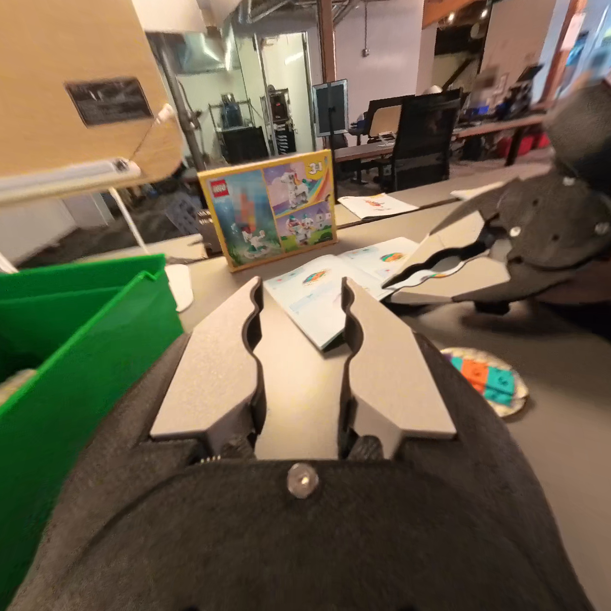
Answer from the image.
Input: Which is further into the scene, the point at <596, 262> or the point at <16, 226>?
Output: It's the point at <16, 226>.
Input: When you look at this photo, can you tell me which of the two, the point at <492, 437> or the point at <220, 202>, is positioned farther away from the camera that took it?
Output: That would be the point at <220, 202>.
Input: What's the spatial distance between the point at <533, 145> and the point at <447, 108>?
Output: Around 447.9 centimetres.
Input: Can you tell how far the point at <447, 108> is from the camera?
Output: 180.4 centimetres or so.
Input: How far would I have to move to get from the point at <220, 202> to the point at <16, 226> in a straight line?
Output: Just about 425.8 centimetres.
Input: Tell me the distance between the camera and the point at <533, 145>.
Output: The camera is 463.8 centimetres from the point at <533, 145>.
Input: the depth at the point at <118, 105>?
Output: About 28.3 centimetres from the camera.
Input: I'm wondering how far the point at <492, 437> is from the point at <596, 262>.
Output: Roughly 20.5 centimetres.
